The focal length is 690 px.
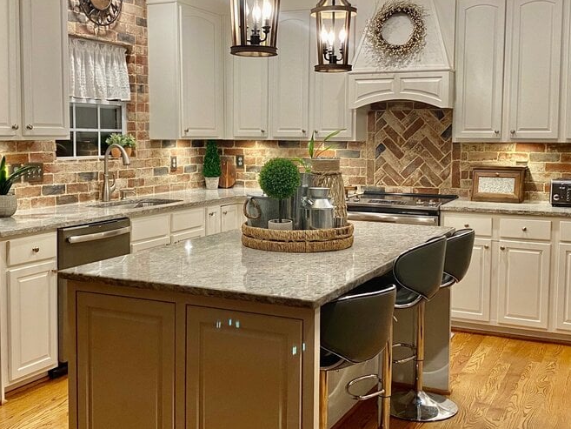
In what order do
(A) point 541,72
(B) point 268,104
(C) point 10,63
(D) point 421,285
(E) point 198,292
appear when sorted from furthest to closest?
(B) point 268,104 → (A) point 541,72 → (C) point 10,63 → (D) point 421,285 → (E) point 198,292

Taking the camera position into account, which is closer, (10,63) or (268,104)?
(10,63)

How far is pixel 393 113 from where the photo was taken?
5.77 m

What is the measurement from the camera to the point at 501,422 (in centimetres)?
357

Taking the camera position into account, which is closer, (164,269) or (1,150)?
(164,269)

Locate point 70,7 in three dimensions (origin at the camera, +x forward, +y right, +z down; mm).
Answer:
(4751, -1491, -1437)

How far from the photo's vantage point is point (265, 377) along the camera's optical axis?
7.55 feet

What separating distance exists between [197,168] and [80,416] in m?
3.88

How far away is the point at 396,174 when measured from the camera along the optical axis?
19.1 feet

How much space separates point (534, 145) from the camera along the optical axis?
534cm

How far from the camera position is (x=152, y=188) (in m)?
5.71

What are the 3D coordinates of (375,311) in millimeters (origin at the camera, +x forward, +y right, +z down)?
(2429, 314, 337)

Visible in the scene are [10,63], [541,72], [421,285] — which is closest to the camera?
[421,285]

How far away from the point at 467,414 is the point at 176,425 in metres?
1.82

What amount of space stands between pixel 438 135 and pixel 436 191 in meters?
0.45

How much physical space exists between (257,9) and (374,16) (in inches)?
122

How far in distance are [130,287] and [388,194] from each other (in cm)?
362

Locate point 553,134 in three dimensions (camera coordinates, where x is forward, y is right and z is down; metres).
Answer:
(5.02, 1.94, -0.58)

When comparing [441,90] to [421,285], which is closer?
[421,285]

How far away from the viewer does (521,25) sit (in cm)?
505

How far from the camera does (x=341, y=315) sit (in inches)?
93.4

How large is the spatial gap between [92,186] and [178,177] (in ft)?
3.45

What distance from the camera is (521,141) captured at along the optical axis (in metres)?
5.14
